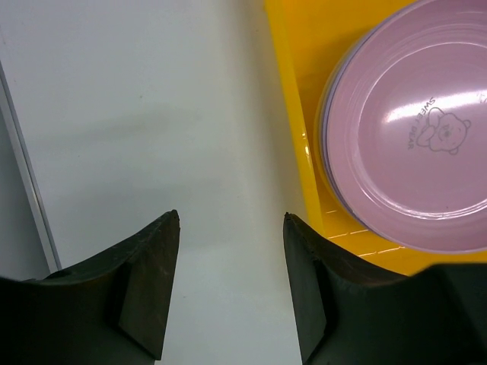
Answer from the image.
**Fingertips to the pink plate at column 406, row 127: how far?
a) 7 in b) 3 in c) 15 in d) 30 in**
a

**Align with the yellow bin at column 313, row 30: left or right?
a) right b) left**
a

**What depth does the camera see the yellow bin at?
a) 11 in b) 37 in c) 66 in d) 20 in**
a

